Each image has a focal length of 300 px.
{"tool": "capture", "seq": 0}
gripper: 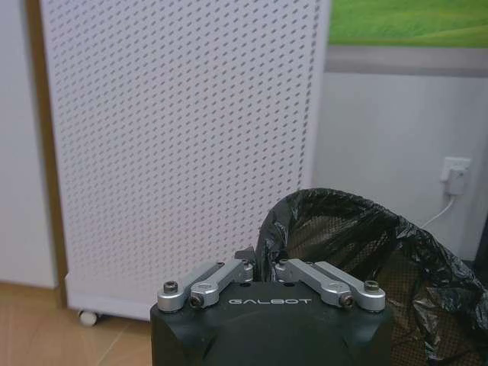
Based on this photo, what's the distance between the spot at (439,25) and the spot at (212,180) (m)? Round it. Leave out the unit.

0.89

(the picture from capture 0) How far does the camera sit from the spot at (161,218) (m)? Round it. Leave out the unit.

0.64

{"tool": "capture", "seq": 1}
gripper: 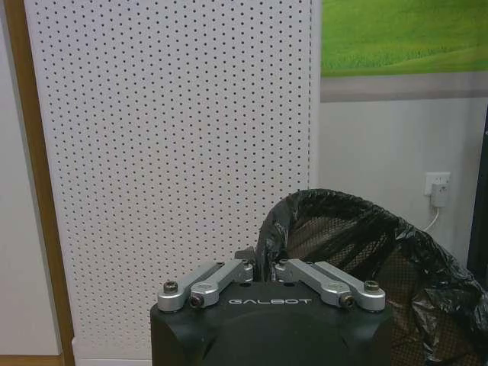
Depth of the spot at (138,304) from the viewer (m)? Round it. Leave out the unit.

0.65

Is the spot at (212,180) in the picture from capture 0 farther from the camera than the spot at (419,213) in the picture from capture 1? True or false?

false

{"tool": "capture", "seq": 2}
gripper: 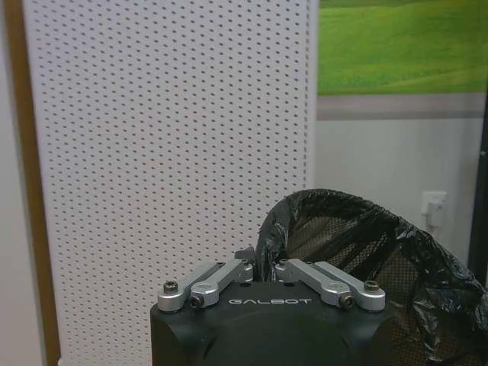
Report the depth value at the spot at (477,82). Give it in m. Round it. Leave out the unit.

1.01

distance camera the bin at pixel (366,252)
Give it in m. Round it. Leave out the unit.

0.28

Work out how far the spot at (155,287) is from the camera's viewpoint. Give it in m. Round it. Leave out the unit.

0.62

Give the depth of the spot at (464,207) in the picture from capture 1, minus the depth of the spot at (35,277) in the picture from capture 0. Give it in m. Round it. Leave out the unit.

0.32

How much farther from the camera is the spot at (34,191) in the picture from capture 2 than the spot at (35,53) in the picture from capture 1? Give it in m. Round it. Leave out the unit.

0.09

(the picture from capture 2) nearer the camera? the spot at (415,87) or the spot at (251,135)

spot at (251,135)

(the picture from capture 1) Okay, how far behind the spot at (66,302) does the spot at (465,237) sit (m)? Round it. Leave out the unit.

0.39

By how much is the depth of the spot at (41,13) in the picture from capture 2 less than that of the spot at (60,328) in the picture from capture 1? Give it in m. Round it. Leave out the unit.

0.17

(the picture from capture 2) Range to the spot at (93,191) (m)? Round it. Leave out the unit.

0.59

